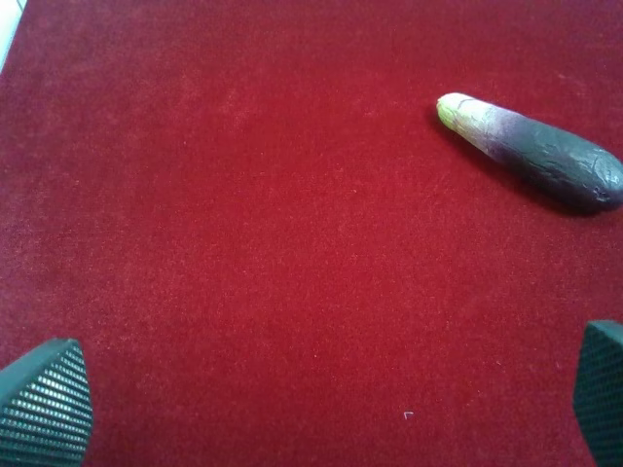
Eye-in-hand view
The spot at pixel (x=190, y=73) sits 52.3 cm from the camera.
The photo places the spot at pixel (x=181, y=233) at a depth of 43.0 cm.
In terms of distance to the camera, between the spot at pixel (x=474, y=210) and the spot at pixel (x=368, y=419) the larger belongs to the spot at pixel (x=474, y=210).
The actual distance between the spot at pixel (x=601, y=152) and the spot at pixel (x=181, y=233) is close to 29.7 cm.
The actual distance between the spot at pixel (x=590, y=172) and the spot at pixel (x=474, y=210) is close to 8.0 cm.
